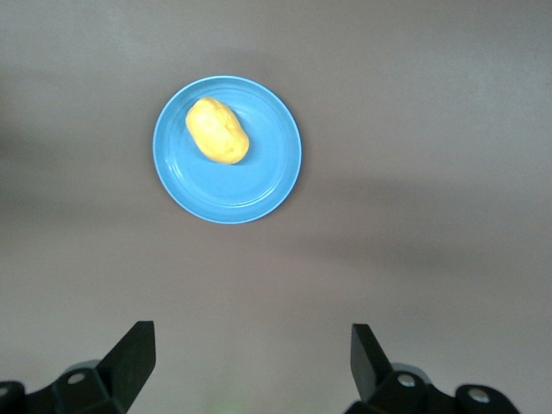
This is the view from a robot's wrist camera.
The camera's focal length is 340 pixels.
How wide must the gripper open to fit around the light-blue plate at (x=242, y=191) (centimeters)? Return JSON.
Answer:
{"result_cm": 20.0}
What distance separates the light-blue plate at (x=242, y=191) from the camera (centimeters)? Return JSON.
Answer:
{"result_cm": 47.9}
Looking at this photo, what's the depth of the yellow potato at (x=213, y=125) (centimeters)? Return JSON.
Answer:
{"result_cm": 41.1}
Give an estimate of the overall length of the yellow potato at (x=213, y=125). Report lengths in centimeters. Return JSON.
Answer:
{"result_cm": 8.9}
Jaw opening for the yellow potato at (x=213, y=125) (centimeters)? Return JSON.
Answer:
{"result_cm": 6.0}
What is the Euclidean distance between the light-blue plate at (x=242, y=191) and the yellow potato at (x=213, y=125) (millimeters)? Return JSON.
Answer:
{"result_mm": 108}
